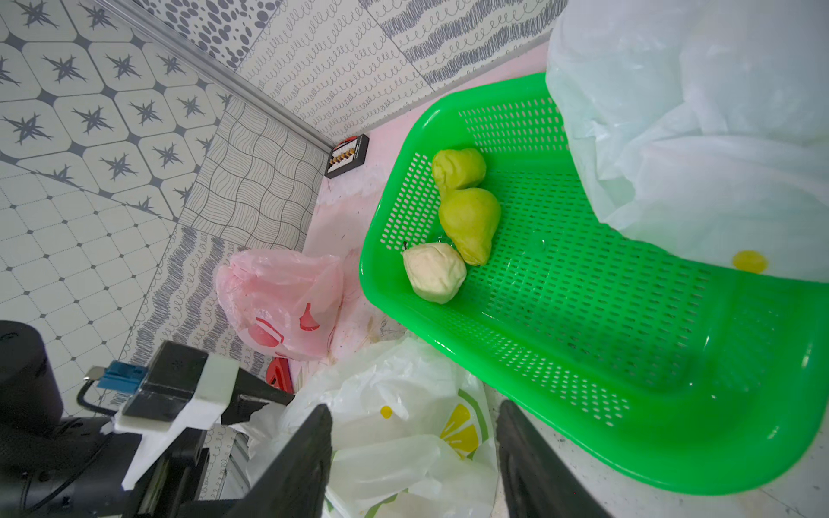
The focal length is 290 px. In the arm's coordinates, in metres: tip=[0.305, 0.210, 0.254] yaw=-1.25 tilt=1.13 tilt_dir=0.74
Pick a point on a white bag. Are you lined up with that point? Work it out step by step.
White bag: at (686, 85)
Going straight down, the gripper lands at: (554, 424)
Offset right in the image ≈ 0.126 m
Offset up in the image ≈ 0.164 m
Image right, in the arm's axes = (cos(yaw), sin(yaw)) = (cos(-1.25), sin(-1.25)) = (0.315, -0.949)
Image up, in the arm's axes = (-sin(yaw), cos(yaw)) = (0.949, 0.315)
Move = offset right × image right + offset up × image up = 0.126 × (0.315, -0.949) + 0.164 × (0.949, 0.315) = (0.195, -0.068) m
Target = tip + move = (0.305, 0.210) + (0.195, -0.068) = (0.500, 0.142) m
Length of the move = √(0.195² + (-0.068)²) = 0.207 m
Lined up (within 0.02 m)? 0.207 ≥ 0.02, so no
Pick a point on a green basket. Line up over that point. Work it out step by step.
Green basket: at (666, 357)
Going straight down, the gripper lands at: (554, 424)
Offset right in the image ≈ 0.069 m
Offset up in the image ≈ 0.045 m
Image right, in the arm's axes = (cos(yaw), sin(yaw)) = (cos(-1.25), sin(-1.25)) = (0.315, -0.949)
Image up, in the arm's axes = (-sin(yaw), cos(yaw)) = (0.949, 0.315)
Move = offset right × image right + offset up × image up = 0.069 × (0.315, -0.949) + 0.045 × (0.949, 0.315) = (0.064, -0.051) m
Target = tip + move = (0.305, 0.210) + (0.064, -0.051) = (0.369, 0.159) m
Length of the move = √(0.064² + (-0.051)²) = 0.082 m
Lined up before the move (within 0.02 m)? 0.082 ≥ 0.02, so no
